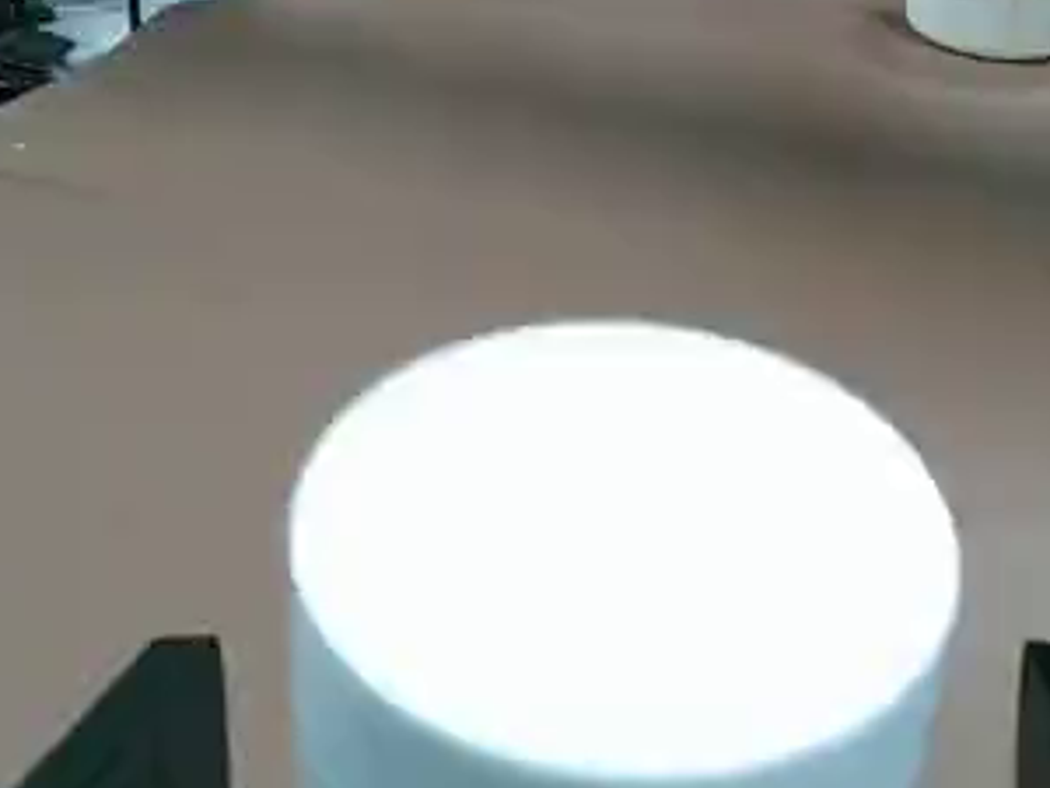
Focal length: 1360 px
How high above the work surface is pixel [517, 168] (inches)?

0.0

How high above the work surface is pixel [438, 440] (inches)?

7.1

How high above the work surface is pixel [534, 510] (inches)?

7.1

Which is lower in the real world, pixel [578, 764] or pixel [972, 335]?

pixel [972, 335]

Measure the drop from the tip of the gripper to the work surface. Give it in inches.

5.5

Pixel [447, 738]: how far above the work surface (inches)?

7.0

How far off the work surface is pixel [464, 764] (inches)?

6.9

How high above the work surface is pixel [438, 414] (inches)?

7.1

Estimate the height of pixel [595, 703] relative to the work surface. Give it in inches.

7.0

